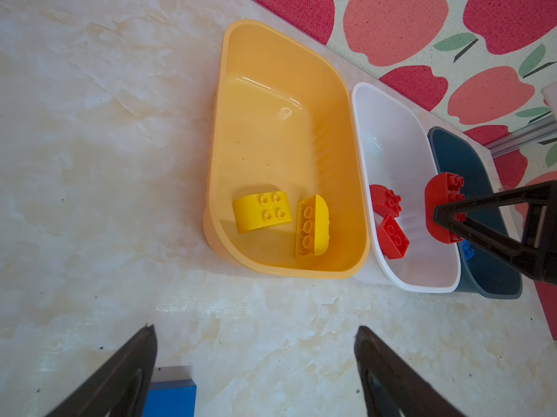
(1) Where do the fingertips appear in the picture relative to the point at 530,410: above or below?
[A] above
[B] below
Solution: A
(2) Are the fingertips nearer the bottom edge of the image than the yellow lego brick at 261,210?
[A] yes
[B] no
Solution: A
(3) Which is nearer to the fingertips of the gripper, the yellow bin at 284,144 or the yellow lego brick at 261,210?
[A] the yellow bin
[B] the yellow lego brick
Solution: B
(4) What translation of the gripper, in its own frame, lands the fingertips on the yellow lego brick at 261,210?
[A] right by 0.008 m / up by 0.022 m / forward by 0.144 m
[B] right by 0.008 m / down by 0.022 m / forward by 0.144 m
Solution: B
